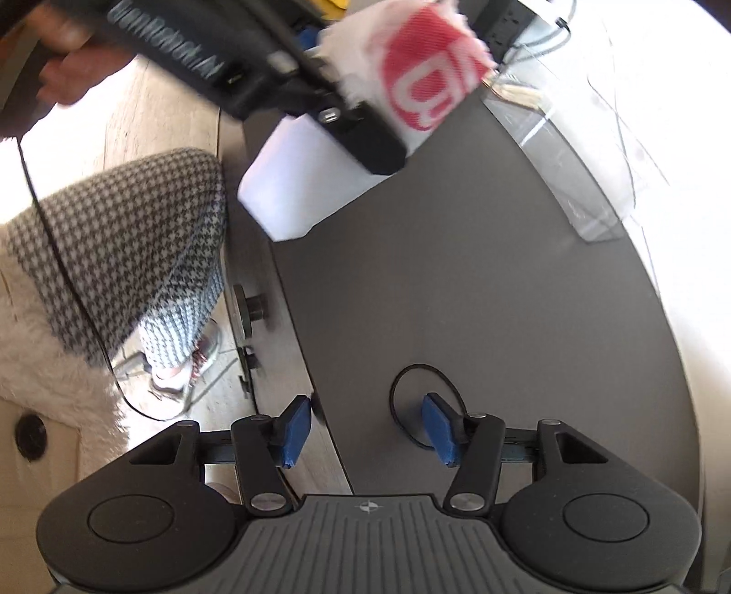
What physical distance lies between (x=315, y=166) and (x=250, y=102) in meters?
0.068

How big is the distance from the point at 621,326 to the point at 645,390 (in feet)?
0.270

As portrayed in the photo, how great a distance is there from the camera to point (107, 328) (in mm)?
266

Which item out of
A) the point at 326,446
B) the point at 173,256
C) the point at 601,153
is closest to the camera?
the point at 326,446

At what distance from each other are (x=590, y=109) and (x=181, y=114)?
134.5cm

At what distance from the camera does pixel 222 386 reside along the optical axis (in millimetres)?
734

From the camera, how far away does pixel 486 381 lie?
20.8 cm

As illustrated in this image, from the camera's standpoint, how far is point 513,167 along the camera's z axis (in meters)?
0.323

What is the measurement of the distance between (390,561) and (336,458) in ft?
0.379

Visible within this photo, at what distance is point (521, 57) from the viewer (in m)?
0.433

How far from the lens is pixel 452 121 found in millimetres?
316

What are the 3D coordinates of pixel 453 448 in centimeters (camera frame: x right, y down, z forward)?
(2.5, 4.0, 9.6)

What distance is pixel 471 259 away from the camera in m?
0.242

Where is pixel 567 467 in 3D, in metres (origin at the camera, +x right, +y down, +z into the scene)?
(0.045, 0.034, 0.063)

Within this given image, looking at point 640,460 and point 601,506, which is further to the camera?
point 640,460

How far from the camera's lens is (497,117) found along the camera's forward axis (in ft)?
1.179

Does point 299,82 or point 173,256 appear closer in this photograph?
point 299,82

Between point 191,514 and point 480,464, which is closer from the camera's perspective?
point 191,514

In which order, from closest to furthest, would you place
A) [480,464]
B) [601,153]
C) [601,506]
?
[601,506] < [480,464] < [601,153]

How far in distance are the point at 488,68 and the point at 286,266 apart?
14.2 centimetres

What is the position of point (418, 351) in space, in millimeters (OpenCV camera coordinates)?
(28, 19, 198)

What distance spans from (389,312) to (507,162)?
0.249 m

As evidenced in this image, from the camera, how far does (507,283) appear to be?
0.248 metres
